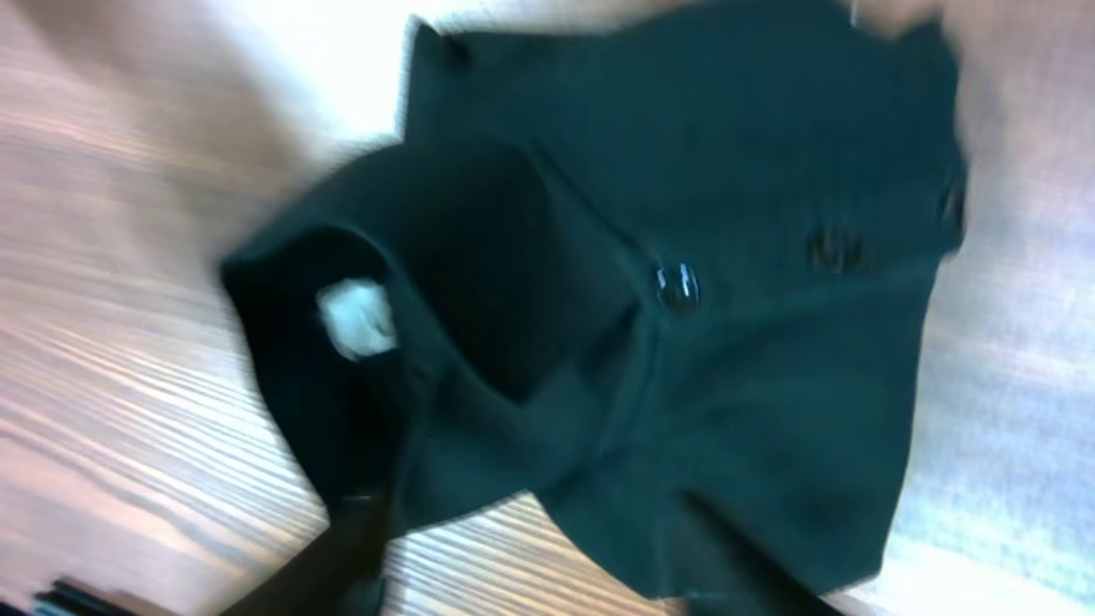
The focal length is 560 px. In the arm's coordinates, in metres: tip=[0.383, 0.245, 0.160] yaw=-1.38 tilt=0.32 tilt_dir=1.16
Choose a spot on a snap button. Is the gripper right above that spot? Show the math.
Snap button: at (678, 283)
Spot straight below the gripper: (630, 317)
Offset right in the picture ≈ 0.017 m
Offset up in the picture ≈ 0.015 m
Picture right, in the arm's axes = (cos(yaw), sin(yaw)) = (cos(-1.38), sin(-1.38)) = (0.190, -0.982)
Picture up, in the arm's axes = (-sin(yaw), cos(yaw)) = (0.982, 0.190)
Move = offset right · picture right + offset up · picture up = 0.017 · (0.190, -0.982) + 0.015 · (0.982, 0.190) = (0.018, -0.014) m
Target = tip + move = (0.383, 0.245) + (0.018, -0.014) = (0.401, 0.231) m
Length of the move = √(0.018² + (-0.014)²) = 0.023 m
Lined up (within 0.02 m)? 0.023 ≥ 0.02, so no
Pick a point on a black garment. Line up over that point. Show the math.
Black garment: at (652, 225)
Spot straight below the gripper: (630, 317)
Offset right in the picture ≈ 0.007 m
Offset up in the picture ≈ 0.035 m
Picture right, in the arm's axes = (cos(yaw), sin(yaw)) = (cos(-1.38), sin(-1.38)) = (0.190, -0.982)
Picture up, in the arm's axes = (-sin(yaw), cos(yaw)) = (0.982, 0.190)
Move = offset right · picture right + offset up · picture up = 0.007 · (0.190, -0.982) + 0.035 · (0.982, 0.190) = (0.036, 0.000) m
Target = tip + move = (0.383, 0.245) + (0.036, 0.000) = (0.419, 0.245) m
Length of the move = √(0.036² + 0.000²) = 0.036 m
Already lined up (within 0.02 m)? 0.036 ≥ 0.02, so no
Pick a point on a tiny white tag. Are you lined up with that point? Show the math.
Tiny white tag: at (355, 308)
Spot straight below the gripper: (630, 317)
Offset right in the picture ≈ -0.131 m
Offset up in the picture ≈ -0.010 m
Picture right, in the arm's axes = (cos(yaw), sin(yaw)) = (cos(-1.38), sin(-1.38)) = (0.190, -0.982)
Picture up, in the arm's axes = (-sin(yaw), cos(yaw)) = (0.982, 0.190)
Move = offset right · picture right + offset up · picture up = -0.131 · (0.190, -0.982) + (-0.010) · (0.982, 0.190) = (-0.035, 0.127) m
Target = tip + move = (0.383, 0.245) + (-0.035, 0.127) = (0.348, 0.372) m
Length of the move = √((-0.035)² + 0.127²) = 0.132 m
Lined up (within 0.02 m)? 0.132 ≥ 0.02, so no
